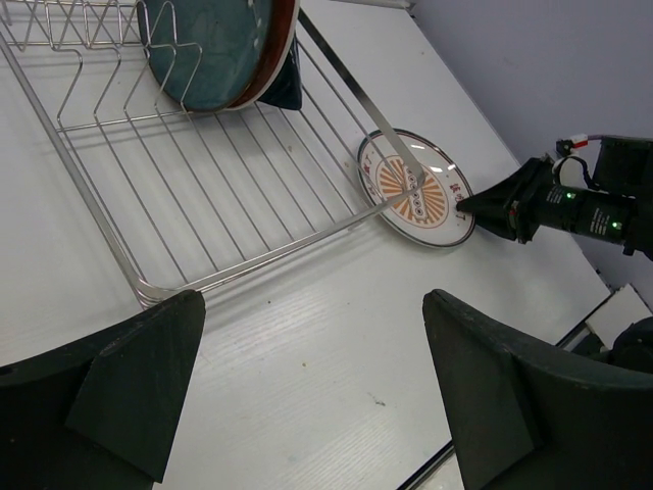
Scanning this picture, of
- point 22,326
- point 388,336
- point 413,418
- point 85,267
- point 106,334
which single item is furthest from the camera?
point 388,336

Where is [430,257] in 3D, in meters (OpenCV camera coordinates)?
(0.132, 0.009, 0.525)

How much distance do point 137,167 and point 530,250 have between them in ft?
1.875

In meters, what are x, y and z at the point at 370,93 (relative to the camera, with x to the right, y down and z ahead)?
(0.066, -0.252, 0.637)

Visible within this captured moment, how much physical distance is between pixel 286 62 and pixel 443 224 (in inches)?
11.82

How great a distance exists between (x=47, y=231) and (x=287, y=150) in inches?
10.66

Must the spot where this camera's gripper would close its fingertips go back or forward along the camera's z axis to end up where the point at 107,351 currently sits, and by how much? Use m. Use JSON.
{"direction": "back", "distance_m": 0.063}

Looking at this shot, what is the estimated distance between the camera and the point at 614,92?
67.0 cm

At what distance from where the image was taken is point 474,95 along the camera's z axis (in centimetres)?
85.5

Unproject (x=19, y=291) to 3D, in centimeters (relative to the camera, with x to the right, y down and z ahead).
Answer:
(-24.0, 3.2, 30.6)

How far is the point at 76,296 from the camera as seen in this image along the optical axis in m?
0.322

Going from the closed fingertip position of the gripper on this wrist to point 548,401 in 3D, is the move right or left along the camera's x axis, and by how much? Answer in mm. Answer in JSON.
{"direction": "right", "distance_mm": 43}

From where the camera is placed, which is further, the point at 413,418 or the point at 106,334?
the point at 413,418

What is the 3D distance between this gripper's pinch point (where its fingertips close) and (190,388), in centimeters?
23.1

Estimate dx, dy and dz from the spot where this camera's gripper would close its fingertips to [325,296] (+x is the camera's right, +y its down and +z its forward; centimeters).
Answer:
(0.2, 3.3, 27.8)

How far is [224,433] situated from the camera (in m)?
0.324

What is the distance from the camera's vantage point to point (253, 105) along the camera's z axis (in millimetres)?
507

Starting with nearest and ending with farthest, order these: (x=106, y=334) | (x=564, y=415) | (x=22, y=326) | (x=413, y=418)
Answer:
(x=564, y=415) → (x=106, y=334) → (x=22, y=326) → (x=413, y=418)

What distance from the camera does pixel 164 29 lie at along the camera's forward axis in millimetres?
419

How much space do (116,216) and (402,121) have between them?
1.483 ft

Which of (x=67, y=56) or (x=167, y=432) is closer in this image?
(x=167, y=432)

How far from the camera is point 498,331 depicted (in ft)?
0.323

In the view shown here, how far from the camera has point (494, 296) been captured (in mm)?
546

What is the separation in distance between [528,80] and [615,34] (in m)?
0.148

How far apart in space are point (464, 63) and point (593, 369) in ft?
3.031

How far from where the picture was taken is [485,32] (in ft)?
2.645
